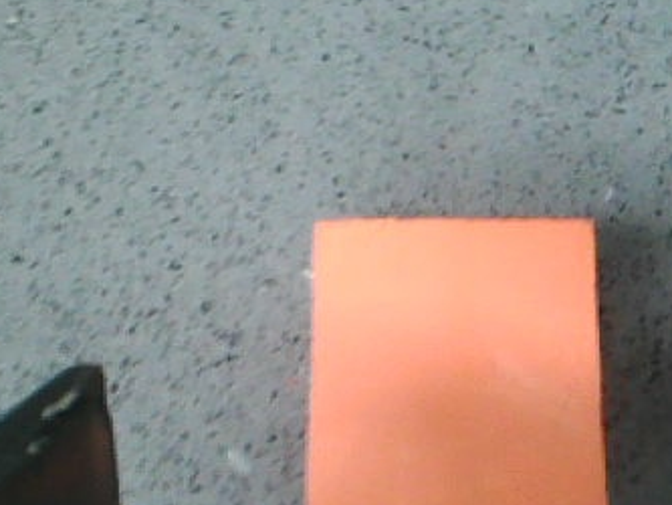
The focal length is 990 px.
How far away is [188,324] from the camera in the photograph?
0.883ft

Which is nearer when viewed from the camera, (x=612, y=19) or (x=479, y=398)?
(x=479, y=398)

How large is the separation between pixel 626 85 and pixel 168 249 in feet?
0.451

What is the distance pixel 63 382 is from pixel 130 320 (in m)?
0.159

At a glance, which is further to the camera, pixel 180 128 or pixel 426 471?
pixel 180 128

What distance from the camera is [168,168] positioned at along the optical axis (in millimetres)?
281

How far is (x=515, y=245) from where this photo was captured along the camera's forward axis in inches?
8.16

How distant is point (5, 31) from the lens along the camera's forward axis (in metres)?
0.295

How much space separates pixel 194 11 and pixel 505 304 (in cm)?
14.3

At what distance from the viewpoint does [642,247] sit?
0.876 ft

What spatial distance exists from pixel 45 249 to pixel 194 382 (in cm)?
5.5

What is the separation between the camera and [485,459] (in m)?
0.197

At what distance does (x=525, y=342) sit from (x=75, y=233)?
0.134 m

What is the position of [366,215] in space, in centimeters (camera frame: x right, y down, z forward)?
(0.8, -1.0, 27.4)

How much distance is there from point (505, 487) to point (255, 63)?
5.81 inches

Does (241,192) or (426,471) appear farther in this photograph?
(241,192)

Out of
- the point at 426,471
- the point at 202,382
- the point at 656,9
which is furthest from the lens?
the point at 656,9

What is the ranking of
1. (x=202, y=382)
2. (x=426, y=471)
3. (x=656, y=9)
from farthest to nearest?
(x=656, y=9), (x=202, y=382), (x=426, y=471)

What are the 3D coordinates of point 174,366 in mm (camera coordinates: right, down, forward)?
(-41, 29, 266)

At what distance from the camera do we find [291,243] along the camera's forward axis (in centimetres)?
27.3

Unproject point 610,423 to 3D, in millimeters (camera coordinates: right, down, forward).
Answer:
(71, 44, 256)

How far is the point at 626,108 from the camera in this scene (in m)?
0.278

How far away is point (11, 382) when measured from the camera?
26.8cm
